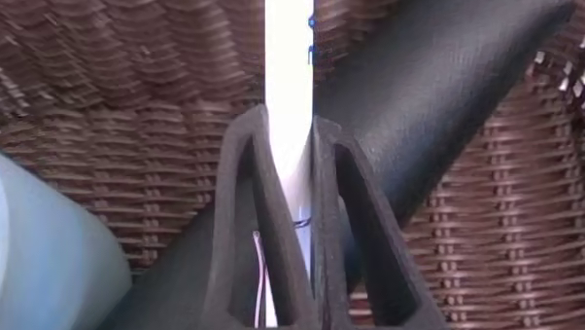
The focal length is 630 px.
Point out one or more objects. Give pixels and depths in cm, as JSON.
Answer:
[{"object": "black oblong case", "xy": [437, 65], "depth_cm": 18.0}]

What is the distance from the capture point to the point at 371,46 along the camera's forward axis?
0.19 metres

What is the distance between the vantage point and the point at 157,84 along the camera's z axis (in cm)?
24.6

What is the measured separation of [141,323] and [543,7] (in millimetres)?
145

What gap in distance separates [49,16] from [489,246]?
0.578 ft

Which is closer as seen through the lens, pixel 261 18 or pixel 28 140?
pixel 261 18

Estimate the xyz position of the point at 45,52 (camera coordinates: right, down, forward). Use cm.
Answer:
(-9.3, -4.2, 22.7)

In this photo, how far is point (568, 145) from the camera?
244 millimetres

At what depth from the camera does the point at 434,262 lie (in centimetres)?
23.3

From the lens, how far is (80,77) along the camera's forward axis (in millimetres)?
241

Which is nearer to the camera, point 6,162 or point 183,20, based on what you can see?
point 6,162

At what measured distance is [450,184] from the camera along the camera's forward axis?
0.793ft

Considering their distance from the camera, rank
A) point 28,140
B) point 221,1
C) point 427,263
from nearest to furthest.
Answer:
point 221,1, point 427,263, point 28,140

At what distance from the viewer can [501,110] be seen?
249mm

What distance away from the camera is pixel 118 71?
23.9 cm

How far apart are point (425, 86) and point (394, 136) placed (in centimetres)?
1.8

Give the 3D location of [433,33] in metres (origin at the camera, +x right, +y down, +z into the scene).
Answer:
(0.040, -0.038, 0.184)

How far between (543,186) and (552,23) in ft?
0.23
